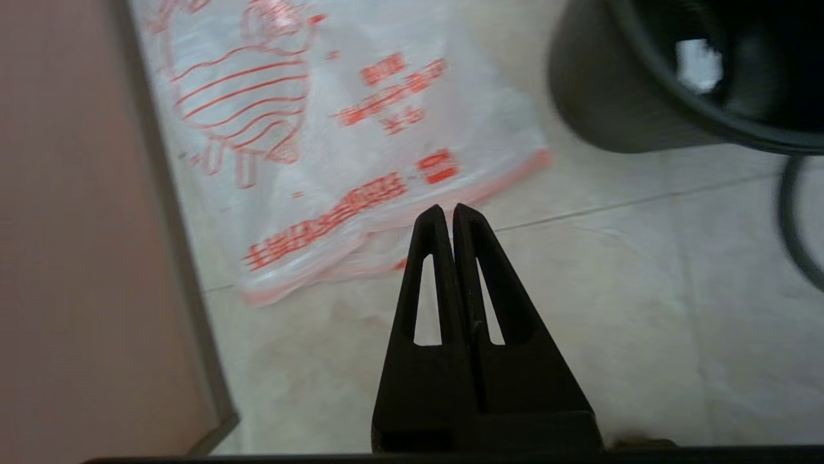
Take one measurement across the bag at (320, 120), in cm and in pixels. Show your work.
Actual size ≈ 33.7 cm
Opposite edges: (188, 156), (497, 72)
Size in the image = √((497 - 188)² + (156 - 72)²) = 320 px
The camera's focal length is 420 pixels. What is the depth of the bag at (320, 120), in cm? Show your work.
Distance from the camera = focal length · actual size / size in the image = 420 · 33.7 / 320 = 44.2 cm
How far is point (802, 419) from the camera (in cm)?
49.7
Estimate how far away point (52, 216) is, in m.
0.396
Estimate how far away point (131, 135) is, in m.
0.496
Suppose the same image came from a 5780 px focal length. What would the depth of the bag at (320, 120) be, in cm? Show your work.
Distance from the camera = focal length · actual size / size in the image = 5780 · 33.7 / 320 = 608.7 cm
